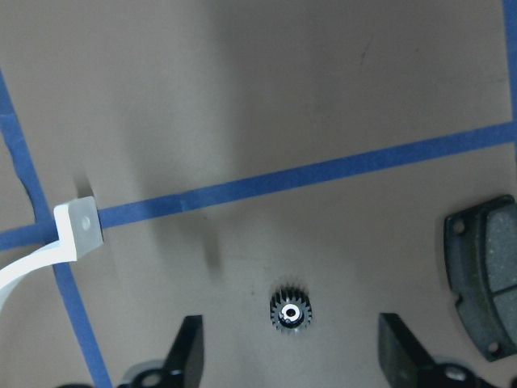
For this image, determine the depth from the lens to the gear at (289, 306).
Close to 8 inches.

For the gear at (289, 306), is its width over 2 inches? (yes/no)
no

